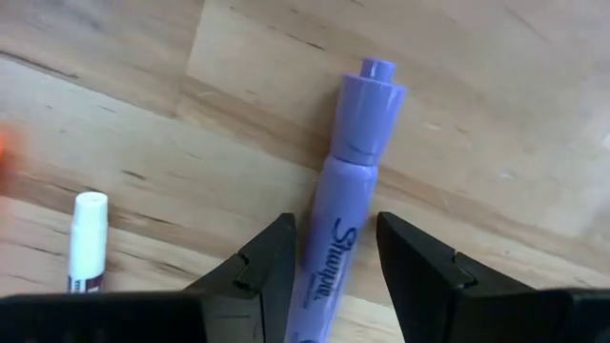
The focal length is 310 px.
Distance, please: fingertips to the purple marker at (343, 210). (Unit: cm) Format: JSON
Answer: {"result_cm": 1.2}
